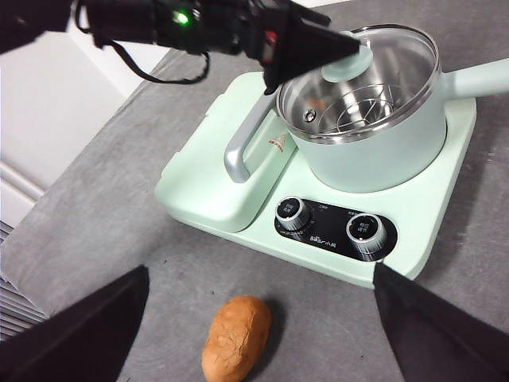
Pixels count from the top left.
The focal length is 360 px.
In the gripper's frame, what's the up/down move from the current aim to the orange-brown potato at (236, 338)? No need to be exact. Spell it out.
down by one hundred ninety-four millimetres
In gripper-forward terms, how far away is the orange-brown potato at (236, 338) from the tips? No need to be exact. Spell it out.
one hundred seventy-four millimetres
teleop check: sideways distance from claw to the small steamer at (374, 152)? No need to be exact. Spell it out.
right by one hundred two millimetres
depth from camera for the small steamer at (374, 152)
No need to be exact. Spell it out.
three hundred twenty-six millimetres
